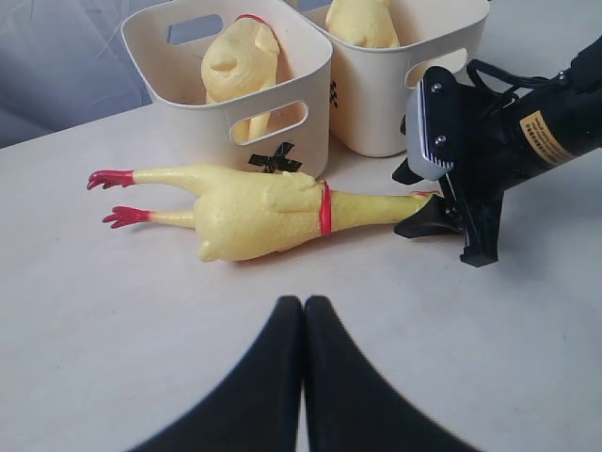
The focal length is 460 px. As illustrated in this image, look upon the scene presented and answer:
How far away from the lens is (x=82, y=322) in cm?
42.1

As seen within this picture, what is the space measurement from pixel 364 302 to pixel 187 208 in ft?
0.735

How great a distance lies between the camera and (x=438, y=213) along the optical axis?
1.320ft

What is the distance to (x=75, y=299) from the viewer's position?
0.439 m

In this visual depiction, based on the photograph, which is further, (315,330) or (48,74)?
(48,74)

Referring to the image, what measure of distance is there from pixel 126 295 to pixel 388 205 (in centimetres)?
26.1

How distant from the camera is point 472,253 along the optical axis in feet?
1.141

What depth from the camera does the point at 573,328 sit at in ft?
1.256

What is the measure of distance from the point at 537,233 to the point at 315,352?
1.415 ft

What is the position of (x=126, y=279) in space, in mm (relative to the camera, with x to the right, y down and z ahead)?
(-168, 72, 451)

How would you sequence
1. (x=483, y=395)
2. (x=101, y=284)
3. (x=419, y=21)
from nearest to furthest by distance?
1. (x=483, y=395)
2. (x=101, y=284)
3. (x=419, y=21)

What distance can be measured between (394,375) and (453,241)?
0.499 feet

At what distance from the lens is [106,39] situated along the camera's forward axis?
2.422 feet

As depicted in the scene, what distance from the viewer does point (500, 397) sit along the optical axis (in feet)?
1.145

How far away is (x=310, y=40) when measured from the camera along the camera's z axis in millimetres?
488

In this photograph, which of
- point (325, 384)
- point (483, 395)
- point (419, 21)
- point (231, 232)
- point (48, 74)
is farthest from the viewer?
point (48, 74)

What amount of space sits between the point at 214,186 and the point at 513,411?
0.293 m

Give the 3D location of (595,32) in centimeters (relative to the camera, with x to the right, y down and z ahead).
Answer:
(45.5, -26.4, 71.8)

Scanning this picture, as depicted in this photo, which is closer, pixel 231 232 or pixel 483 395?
pixel 483 395

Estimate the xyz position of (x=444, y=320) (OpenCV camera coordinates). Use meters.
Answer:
(0.123, 0.099, 0.396)

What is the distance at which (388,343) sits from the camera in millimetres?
385

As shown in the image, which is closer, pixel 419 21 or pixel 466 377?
pixel 466 377
